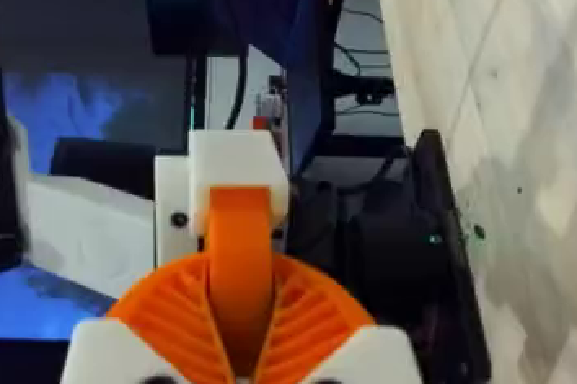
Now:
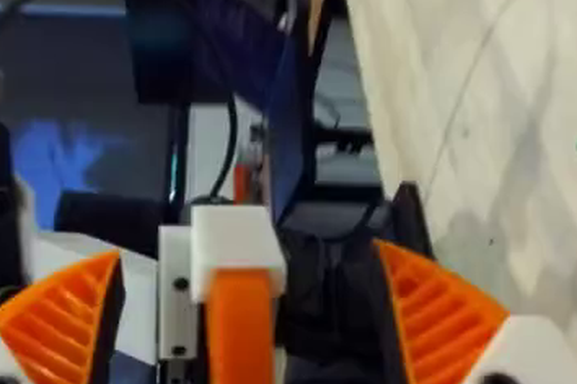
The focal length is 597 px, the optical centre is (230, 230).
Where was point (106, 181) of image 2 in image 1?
[124, 136]
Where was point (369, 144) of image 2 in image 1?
[391, 92]
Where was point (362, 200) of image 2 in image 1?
[381, 155]
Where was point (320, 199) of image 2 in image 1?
[339, 154]
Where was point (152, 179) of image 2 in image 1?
[170, 132]
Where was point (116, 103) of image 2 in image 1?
[132, 55]
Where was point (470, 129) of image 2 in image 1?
[498, 67]
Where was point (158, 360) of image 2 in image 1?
hidden
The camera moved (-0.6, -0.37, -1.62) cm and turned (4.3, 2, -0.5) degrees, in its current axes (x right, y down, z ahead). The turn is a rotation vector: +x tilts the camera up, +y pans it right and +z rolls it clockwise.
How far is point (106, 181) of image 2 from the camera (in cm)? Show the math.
Match in image 1: (124, 136)
Lens distortion: small
With the camera's turn undone = (124, 136) rotated by (-4.3, -2, 0.5) degrees = (104, 180)
Parallax in x = 104 − 106 = -2 px, too small to triangulate
Depth by eye ≈ 261.2 cm
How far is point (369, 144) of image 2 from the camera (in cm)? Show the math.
Match in image 1: (391, 92)
Lens distortion: small
With the camera's turn undone = (391, 92) rotated by (-4.3, -2, 0.5) degrees = (368, 141)
Parallax in y = 141 − 144 = -3 px, too small to triangulate
Depth by eye ≈ 109.2 cm
